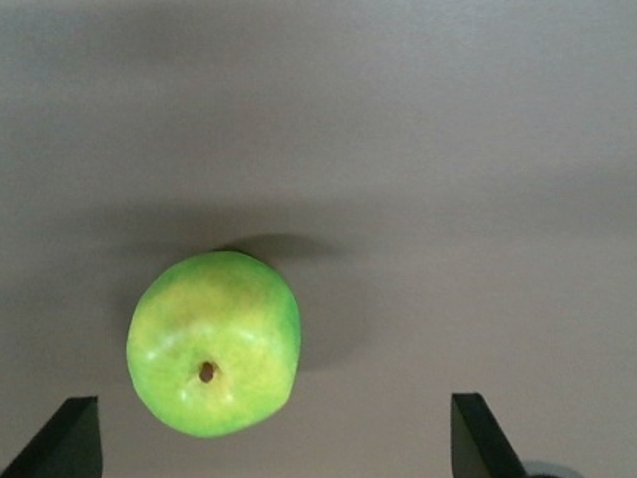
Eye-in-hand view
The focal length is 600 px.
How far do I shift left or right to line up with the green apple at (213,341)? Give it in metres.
To line the gripper up with the green apple at (213,341), it needs to move 0.031m left.
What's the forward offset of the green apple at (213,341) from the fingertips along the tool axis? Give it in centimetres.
Along where the gripper points, the separation between its tips and the green apple at (213,341) is 8.4cm.
